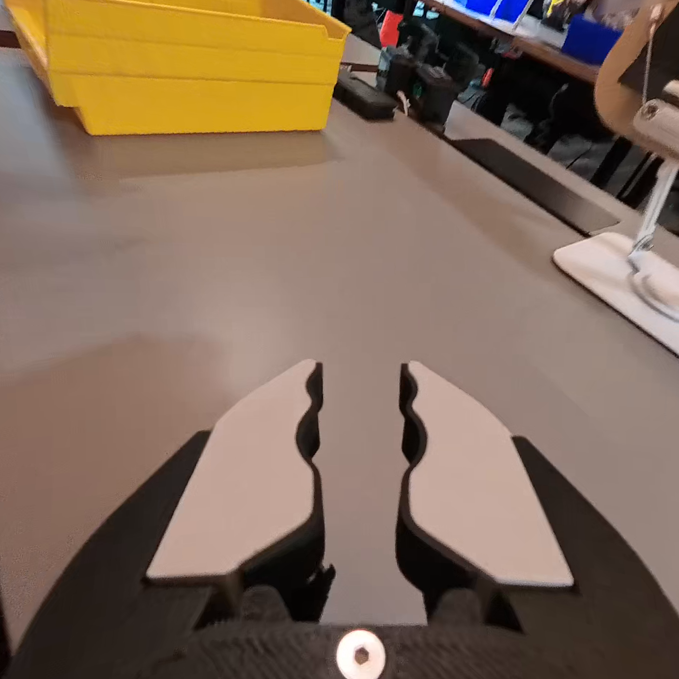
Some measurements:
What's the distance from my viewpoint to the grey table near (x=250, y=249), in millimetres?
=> 336mm.
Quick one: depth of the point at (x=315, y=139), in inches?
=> 20.5in.
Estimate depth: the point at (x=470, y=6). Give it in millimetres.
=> 1928mm.
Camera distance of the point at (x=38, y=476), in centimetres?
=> 18.2cm.
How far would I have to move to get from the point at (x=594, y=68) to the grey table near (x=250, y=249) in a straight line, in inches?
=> 71.5in.
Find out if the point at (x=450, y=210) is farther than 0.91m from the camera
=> No.
